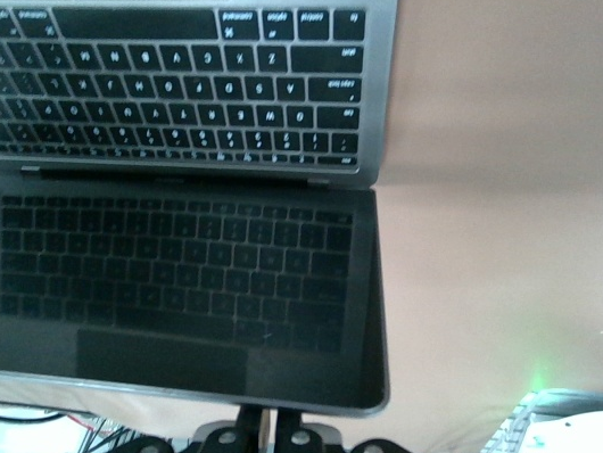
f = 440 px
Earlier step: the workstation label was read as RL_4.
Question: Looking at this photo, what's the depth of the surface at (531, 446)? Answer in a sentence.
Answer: In camera coordinates, the surface at (531, 446) has a depth of 22.9 in.

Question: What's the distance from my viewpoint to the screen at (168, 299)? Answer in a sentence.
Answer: The camera sees the screen at (168, 299) at a depth of 9.2 in.

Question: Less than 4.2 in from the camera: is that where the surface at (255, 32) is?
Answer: no

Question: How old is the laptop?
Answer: Can't tell from the photo.

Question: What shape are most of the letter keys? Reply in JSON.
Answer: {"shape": "square"}

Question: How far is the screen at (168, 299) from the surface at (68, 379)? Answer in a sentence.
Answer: The real-world distance between the screen at (168, 299) and the surface at (68, 379) is approximately 2.6 in.

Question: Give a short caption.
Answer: Open laptop on a pale surface

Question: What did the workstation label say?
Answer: RL_4

